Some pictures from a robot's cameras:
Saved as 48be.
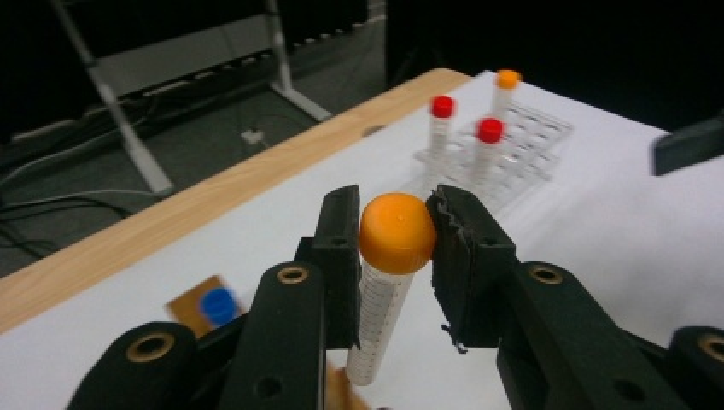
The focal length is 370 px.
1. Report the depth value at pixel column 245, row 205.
Approximately 16.2 inches
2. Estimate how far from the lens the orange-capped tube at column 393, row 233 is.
Approximately 3.3 inches
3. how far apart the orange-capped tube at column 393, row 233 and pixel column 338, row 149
Approximately 17.5 inches
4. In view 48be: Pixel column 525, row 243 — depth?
Approximately 14.2 inches
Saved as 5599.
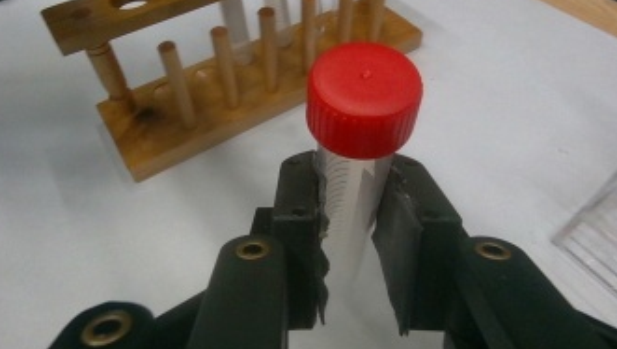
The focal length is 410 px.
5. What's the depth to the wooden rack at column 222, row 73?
Approximately 9.4 inches
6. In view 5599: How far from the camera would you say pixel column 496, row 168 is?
Approximately 10.0 inches
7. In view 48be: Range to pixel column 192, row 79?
Approximately 79.4 inches
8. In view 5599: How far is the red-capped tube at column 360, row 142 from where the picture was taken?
Approximately 2.3 inches
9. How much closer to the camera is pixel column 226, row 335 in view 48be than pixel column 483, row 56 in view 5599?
9.9 inches
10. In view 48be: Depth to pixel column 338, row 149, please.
Approximately 20.4 inches
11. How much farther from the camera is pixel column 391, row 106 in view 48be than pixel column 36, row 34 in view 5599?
10.0 inches
